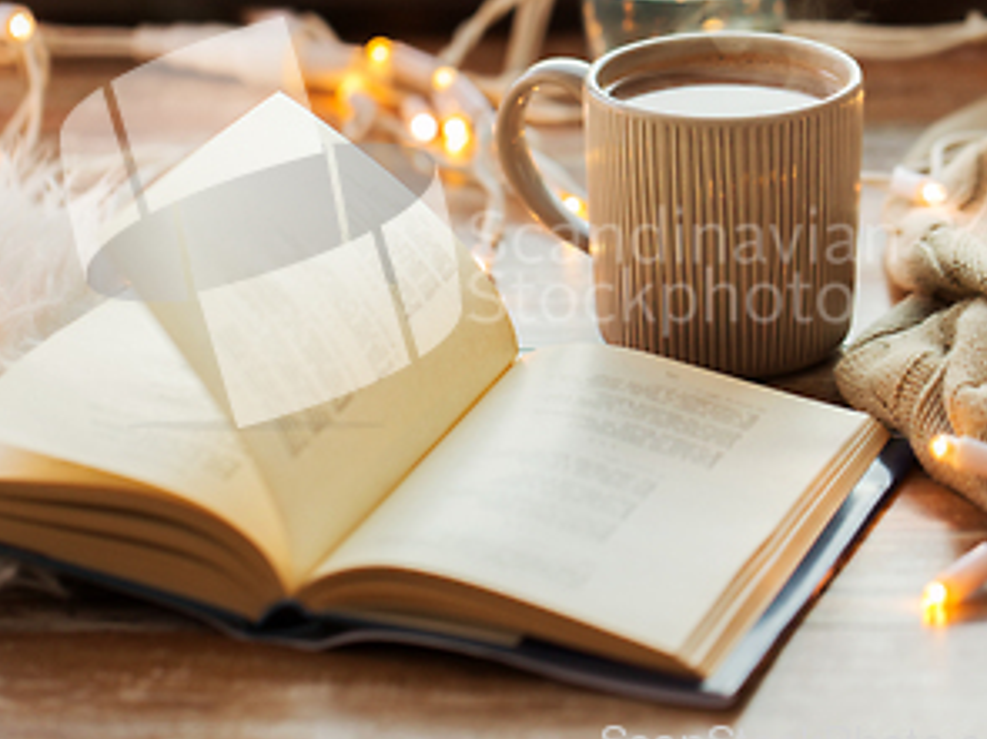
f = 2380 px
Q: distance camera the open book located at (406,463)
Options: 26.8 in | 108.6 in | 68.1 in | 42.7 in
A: 26.8 in
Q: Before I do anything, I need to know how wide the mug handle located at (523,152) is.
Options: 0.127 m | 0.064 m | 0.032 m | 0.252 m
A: 0.032 m
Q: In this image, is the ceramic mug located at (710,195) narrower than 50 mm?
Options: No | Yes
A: No
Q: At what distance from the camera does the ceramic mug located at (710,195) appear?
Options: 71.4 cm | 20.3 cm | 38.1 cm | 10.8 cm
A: 71.4 cm
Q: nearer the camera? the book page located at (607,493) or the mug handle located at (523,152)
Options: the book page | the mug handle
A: the book page
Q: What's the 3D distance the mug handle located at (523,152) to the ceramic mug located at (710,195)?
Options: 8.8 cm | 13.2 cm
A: 8.8 cm
